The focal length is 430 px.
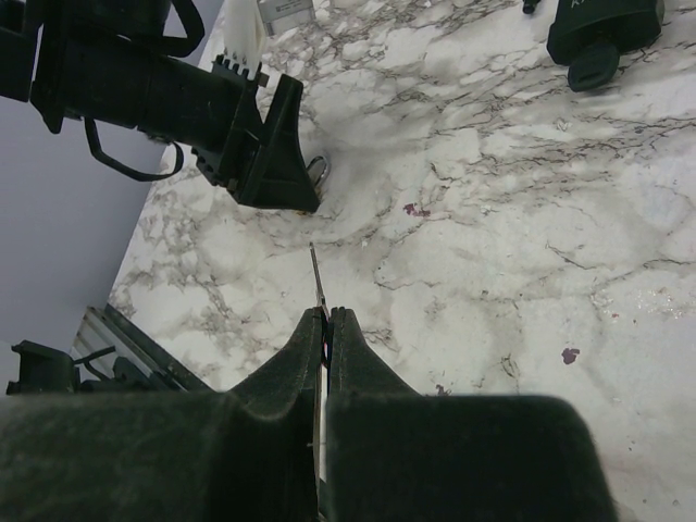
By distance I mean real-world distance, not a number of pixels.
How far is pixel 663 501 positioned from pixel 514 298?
4.52 inches

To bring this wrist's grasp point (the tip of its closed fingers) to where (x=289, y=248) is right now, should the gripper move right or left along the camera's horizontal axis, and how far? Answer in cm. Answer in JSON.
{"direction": "left", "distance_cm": 5.2}

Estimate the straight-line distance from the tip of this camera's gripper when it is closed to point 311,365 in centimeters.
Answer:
5.6

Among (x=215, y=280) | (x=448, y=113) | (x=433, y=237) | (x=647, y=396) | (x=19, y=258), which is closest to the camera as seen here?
(x=647, y=396)

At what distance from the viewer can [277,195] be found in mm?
360

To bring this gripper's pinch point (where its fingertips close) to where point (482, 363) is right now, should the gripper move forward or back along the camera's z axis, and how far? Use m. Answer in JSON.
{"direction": "forward", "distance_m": 0.105}

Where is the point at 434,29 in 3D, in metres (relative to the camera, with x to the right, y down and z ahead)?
(0.071, -0.200, 0.360)

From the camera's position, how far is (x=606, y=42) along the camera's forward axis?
0.240 metres

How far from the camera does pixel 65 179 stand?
0.644m

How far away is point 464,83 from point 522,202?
116 millimetres

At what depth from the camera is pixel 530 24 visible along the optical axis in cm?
29.9

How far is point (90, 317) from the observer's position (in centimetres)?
68.9

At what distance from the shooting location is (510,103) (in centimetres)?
29.1

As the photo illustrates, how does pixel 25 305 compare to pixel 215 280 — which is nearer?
pixel 215 280

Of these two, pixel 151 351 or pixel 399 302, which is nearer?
pixel 399 302

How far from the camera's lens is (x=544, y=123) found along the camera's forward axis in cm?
27.2

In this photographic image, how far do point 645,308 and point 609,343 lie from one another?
24 mm

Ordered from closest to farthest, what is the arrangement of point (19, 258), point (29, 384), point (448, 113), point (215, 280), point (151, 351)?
point (448, 113), point (29, 384), point (215, 280), point (151, 351), point (19, 258)

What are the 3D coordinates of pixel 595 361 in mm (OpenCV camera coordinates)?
(125, 50, 217)

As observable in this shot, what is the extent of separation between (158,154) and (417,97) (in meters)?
0.539

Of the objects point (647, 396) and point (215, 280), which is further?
point (215, 280)

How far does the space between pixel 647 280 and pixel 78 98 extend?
334 mm

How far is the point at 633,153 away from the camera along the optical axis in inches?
9.14

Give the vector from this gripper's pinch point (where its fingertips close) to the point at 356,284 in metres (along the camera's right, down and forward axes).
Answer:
(0.010, -0.004, 0.189)

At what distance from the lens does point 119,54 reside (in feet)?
0.840

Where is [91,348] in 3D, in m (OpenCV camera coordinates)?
(-0.399, 0.130, 0.649)

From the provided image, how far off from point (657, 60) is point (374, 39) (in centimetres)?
25.0
